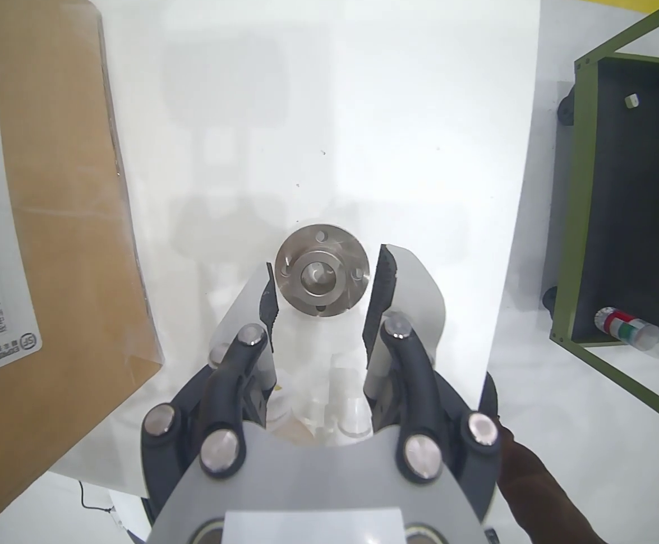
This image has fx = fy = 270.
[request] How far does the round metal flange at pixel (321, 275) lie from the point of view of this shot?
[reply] 6 inches
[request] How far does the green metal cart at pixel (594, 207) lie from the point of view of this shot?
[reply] 22 inches
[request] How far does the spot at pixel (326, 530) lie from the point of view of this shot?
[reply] 2 inches
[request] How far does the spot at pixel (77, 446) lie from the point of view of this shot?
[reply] 9 inches
